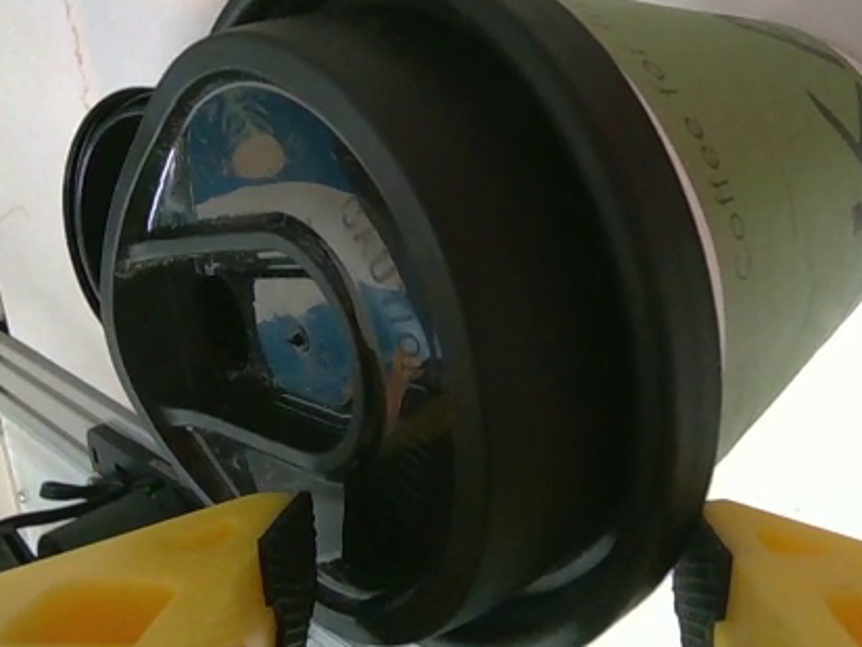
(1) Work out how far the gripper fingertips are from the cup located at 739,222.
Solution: 4.5 centimetres
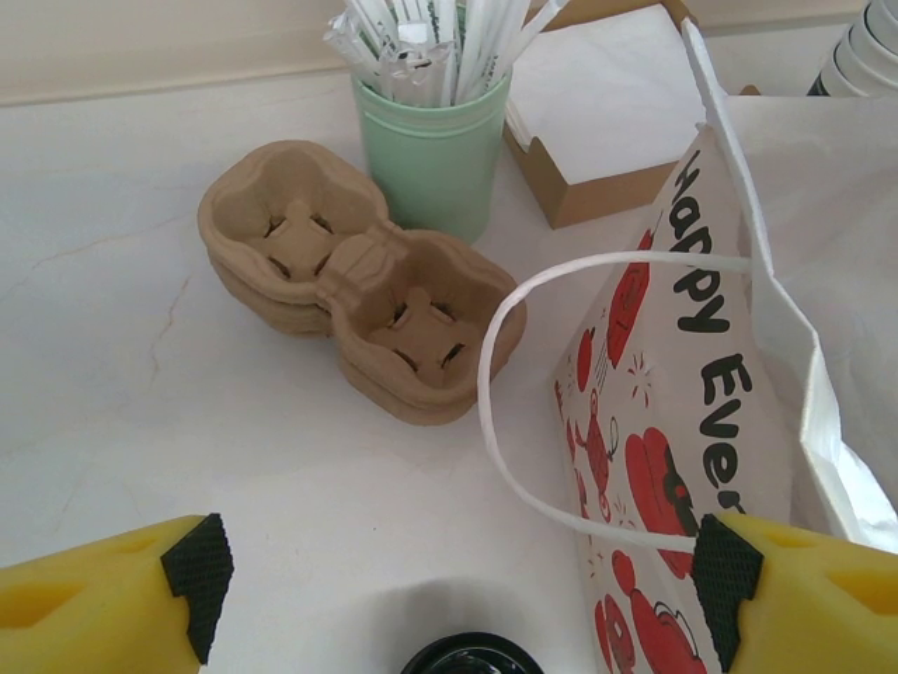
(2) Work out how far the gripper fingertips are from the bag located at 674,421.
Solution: 12.2 centimetres
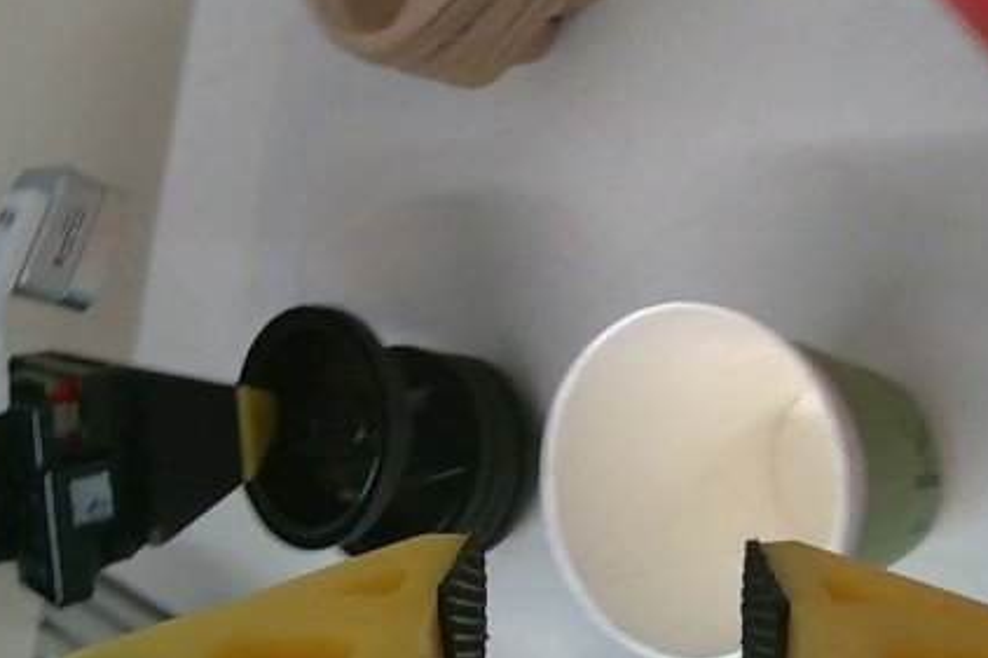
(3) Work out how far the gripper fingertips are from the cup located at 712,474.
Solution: 21.2 centimetres
